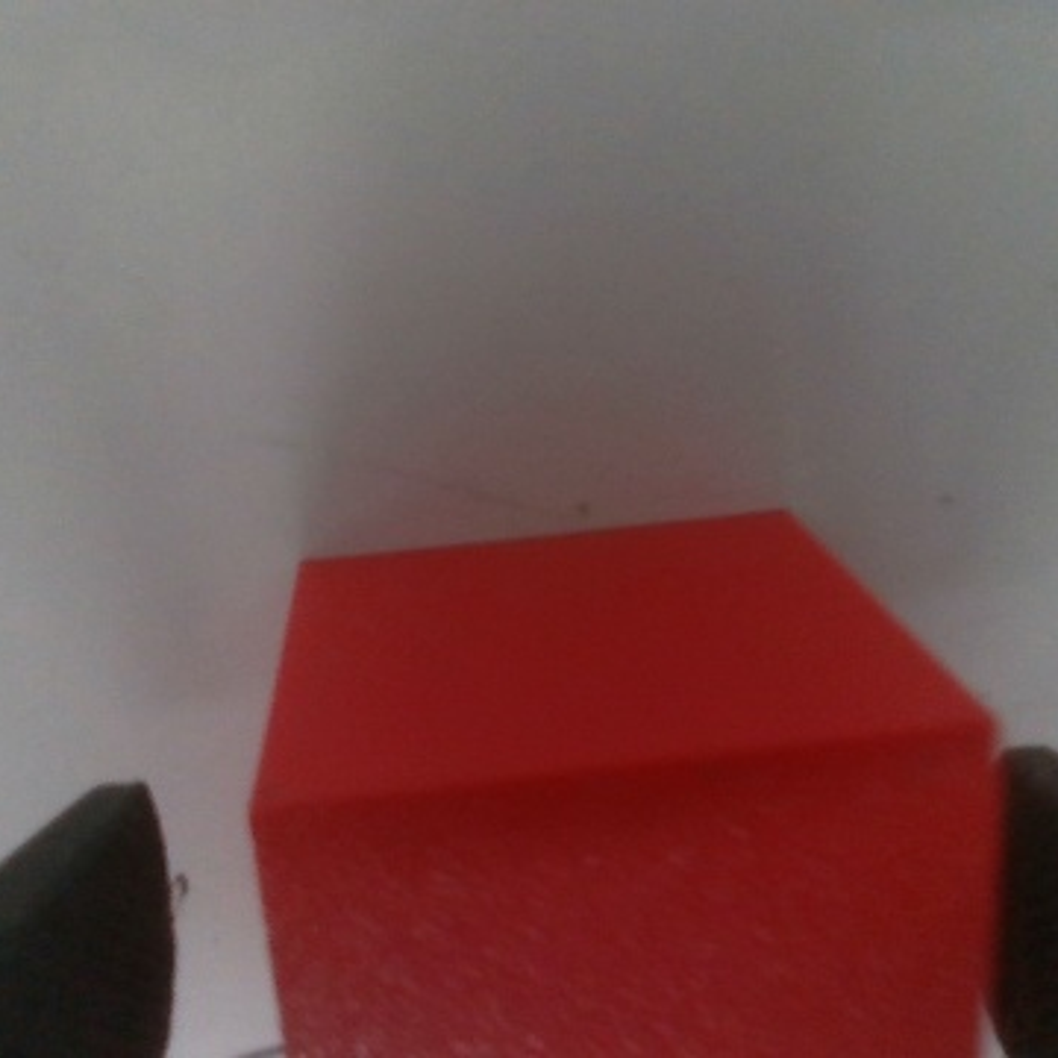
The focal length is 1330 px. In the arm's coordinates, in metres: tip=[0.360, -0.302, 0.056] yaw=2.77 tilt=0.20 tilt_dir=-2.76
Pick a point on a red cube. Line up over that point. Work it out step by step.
Red cube: pixel (624, 806)
Where the gripper would land: (600, 855)
Offset right in the image: about -0.002 m
Offset up in the image: about 0.017 m
Image right, in the arm's axes = (cos(yaw), sin(yaw)) = (cos(2.77), sin(2.77)) = (-0.932, 0.363)
Image up, in the arm's axes = (-sin(yaw), cos(yaw)) = (-0.363, -0.932)
Move = offset right * image right + offset up * image up = -0.002 * (-0.932, 0.363) + 0.017 * (-0.363, -0.932) = (-0.004, -0.017) m
Goal = tip + move = (0.360, -0.302) + (-0.004, -0.017) = (0.356, -0.319) m
Distance to move = sqrt((-0.004)^2 + (-0.017)^2) = 0.017 m
Lined up before the move (within 0.02 m)? 0.017 < 0.02, so yes
